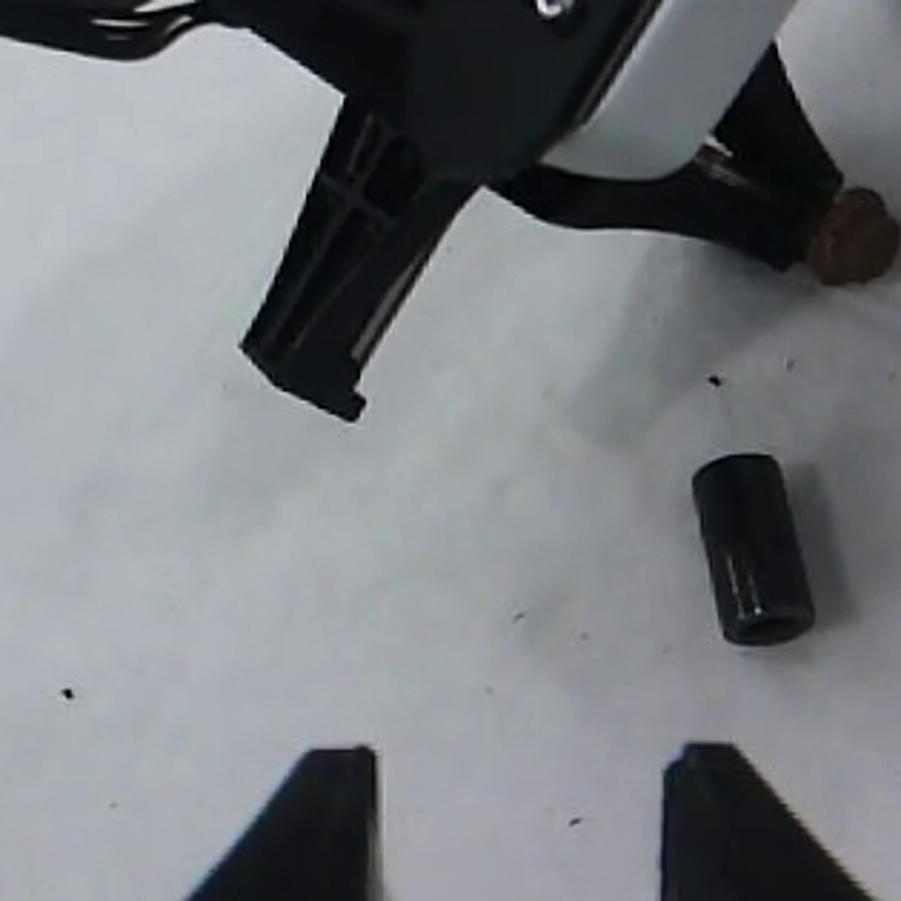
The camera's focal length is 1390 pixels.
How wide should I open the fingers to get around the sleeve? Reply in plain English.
Probably around 0.7 in.
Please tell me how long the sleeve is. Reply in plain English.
Somewhere around 1.5 in.
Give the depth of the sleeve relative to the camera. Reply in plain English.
Roughly 10.3 in.
